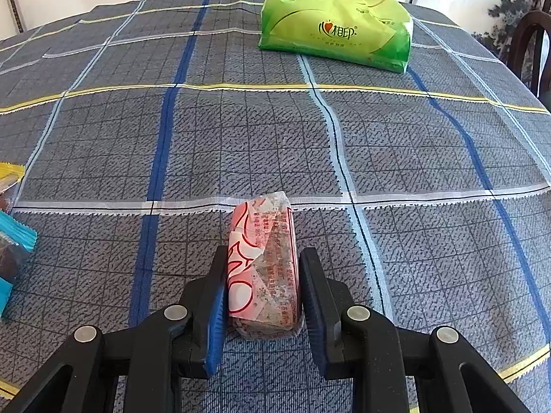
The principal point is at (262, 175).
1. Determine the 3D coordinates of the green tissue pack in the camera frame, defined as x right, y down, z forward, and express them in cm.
(5.4, -13.5, 22.0)
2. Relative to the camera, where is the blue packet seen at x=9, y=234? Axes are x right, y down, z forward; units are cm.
(-12.8, 2.8, 10.8)
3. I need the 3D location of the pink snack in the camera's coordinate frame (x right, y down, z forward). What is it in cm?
(0.0, 3.9, 9.2)
